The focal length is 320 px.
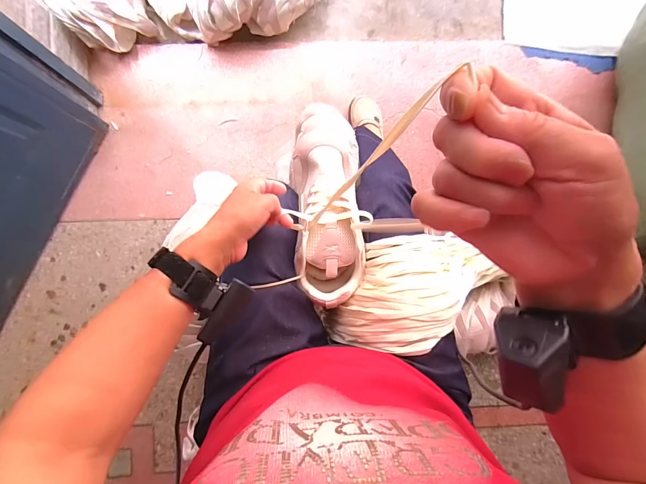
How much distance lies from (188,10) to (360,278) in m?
0.844

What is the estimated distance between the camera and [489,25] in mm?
953

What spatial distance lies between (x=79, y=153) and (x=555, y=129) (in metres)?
1.003

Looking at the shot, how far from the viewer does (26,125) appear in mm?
670

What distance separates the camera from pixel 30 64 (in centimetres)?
66.4

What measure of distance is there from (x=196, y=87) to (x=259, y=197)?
73.9 cm

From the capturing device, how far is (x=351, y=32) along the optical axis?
3.088ft

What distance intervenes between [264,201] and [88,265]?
75.3 cm

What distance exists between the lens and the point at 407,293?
41.7 centimetres

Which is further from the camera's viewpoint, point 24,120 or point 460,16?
point 460,16

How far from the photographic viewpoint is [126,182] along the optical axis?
2.833 feet

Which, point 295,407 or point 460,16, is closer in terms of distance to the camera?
point 295,407

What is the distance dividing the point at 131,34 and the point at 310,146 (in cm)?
80.3

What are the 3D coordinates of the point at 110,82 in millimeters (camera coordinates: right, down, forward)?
(-598, -448, 895)

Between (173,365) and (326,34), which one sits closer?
(173,365)

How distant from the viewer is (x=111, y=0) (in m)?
0.895

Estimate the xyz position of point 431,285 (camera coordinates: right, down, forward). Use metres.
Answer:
(0.143, 0.058, 0.420)

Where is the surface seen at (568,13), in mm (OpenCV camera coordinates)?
(888, -827, 1150)

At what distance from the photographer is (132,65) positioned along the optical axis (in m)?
0.901

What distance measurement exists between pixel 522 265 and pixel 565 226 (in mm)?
34

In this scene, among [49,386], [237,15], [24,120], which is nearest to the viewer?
[49,386]

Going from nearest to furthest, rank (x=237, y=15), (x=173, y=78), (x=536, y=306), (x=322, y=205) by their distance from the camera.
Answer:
(x=536, y=306) < (x=322, y=205) < (x=237, y=15) < (x=173, y=78)

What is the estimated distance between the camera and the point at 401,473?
6.28 inches
